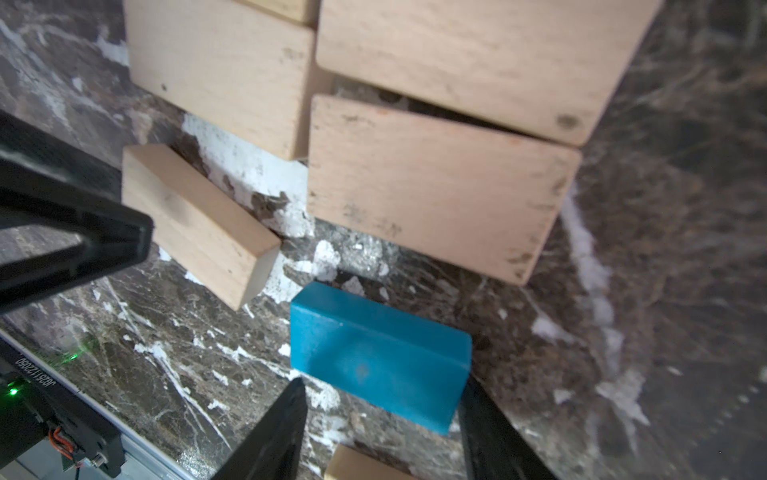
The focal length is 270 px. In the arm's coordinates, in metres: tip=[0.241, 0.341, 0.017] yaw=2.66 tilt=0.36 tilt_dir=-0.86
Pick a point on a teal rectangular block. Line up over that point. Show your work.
Teal rectangular block: pixel (392, 357)
Going straight down, the gripper lands at: (382, 394)
Error right in the picture: about 0.005 m
Error up in the picture: about 0.019 m
Picture right, in the arm's axes = (cos(yaw), sin(yaw)) = (cos(2.66), sin(2.66)) = (-0.886, 0.463)
Picture up, in the arm's axes = (-sin(yaw), cos(yaw)) = (-0.463, -0.886)
Move = error right * picture right + error up * picture up = 0.005 * (-0.886, 0.463) + 0.019 * (-0.463, -0.886) = (-0.013, -0.015) m
Goal = tip + move = (0.241, 0.341) + (-0.013, -0.015) = (0.228, 0.326) m
Distance to move = sqrt((-0.013)^2 + (-0.015)^2) = 0.01985 m
Lined up already (within 0.02 m)? 0.01985 < 0.02, so yes
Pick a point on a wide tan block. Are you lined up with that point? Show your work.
Wide tan block: pixel (209, 234)
Going straight down, the gripper lands at: (382, 394)
Error right in the picture: about -0.061 m
Error up in the picture: about 0.050 m
Picture right, in the arm's axes = (cos(yaw), sin(yaw)) = (cos(2.66), sin(2.66)) = (-0.886, 0.463)
Picture up, in the arm's axes = (-sin(yaw), cos(yaw)) = (-0.463, -0.886)
Move = error right * picture right + error up * picture up = -0.061 * (-0.886, 0.463) + 0.050 * (-0.463, -0.886) = (0.031, -0.073) m
Goal = tip + move = (0.241, 0.341) + (0.031, -0.073) = (0.272, 0.268) m
Distance to move = sqrt(0.031^2 + (-0.073)^2) = 0.079 m
Lined up (within 0.02 m)? 0.079 >= 0.02, so no
